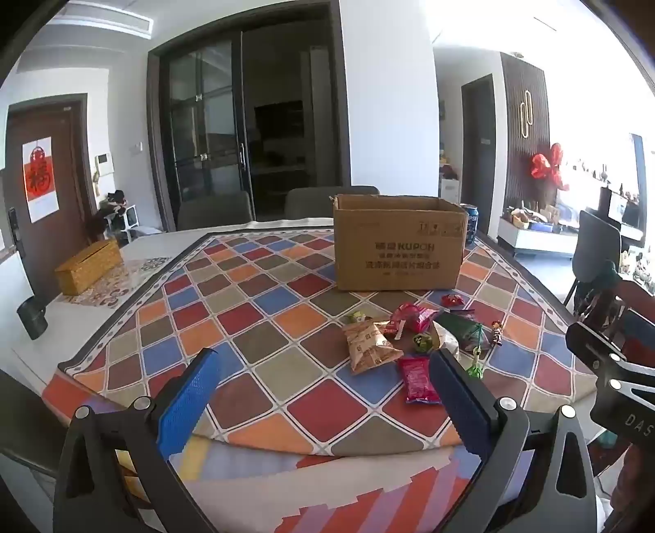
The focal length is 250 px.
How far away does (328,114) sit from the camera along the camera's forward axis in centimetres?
146.2

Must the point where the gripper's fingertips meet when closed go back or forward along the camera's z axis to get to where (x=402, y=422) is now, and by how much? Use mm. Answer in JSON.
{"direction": "forward", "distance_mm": 91}

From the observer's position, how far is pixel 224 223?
102.3 cm

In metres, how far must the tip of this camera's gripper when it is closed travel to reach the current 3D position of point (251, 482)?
0.174

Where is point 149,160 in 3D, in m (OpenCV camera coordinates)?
(-1.417, -0.953, 1.511)

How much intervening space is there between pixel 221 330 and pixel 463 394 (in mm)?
378

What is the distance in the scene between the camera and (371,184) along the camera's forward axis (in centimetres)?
153.1

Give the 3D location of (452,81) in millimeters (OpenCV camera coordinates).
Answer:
(1933, -2974, 2559)

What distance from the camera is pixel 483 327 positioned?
33.7 centimetres

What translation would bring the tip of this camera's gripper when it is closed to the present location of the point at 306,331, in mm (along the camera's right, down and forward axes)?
(-26, 43, 240)

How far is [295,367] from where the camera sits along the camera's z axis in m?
0.308

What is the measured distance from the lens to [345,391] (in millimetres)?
270

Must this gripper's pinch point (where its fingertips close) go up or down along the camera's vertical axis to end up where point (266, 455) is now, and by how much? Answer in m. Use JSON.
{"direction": "down", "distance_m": 0.138}

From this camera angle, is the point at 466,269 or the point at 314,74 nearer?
the point at 466,269

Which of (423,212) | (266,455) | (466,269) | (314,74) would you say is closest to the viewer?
(266,455)

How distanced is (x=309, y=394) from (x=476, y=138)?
3.895m

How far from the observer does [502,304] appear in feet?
1.254

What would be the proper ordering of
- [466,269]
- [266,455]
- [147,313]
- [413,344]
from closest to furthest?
[266,455]
[413,344]
[147,313]
[466,269]

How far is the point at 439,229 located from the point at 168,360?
476 mm

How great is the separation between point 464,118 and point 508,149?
121.4 centimetres

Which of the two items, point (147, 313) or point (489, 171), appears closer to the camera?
point (147, 313)

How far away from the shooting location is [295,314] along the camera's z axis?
40.8 centimetres

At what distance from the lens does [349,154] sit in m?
1.443

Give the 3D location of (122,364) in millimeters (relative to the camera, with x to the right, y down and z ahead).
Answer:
(-331, 140, 296)

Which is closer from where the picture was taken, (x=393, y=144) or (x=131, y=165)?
(x=393, y=144)

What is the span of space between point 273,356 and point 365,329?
0.128 metres

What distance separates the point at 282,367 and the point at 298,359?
2.4 cm
